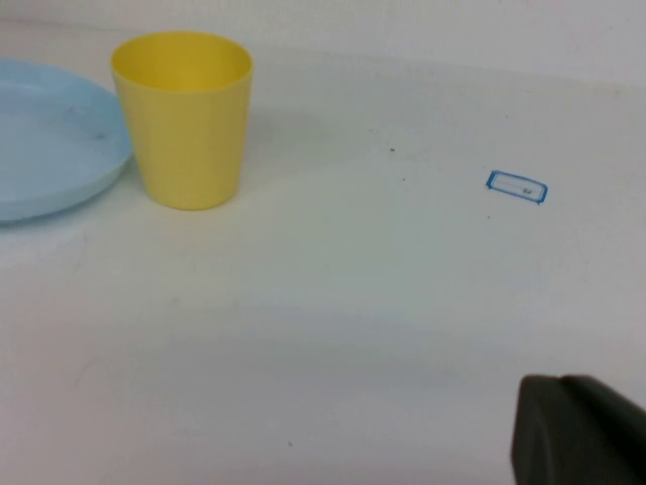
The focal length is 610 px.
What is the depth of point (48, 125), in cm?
42.9
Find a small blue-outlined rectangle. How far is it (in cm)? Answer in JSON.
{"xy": [518, 187], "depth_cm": 41.8}
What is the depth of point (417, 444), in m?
0.272
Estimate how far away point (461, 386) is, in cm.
29.6
